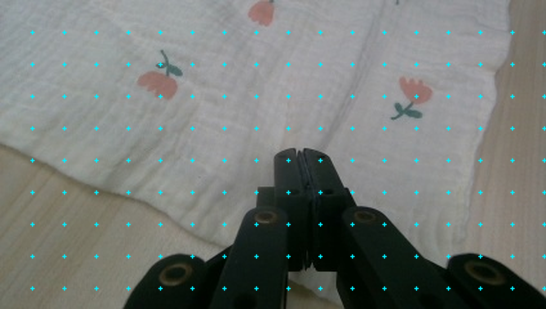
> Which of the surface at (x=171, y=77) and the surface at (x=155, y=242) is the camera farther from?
surface at (x=171, y=77)
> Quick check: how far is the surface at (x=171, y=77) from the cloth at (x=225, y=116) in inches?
1.4
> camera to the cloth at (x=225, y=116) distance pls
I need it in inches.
5.0
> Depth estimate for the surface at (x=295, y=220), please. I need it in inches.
3.0
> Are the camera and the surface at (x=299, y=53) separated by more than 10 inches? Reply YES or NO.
NO
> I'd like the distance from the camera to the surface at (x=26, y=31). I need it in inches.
5.4
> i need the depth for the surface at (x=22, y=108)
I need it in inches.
4.7
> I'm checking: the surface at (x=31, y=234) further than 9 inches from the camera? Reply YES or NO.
NO
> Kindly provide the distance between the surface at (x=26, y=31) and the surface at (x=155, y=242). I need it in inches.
5.0
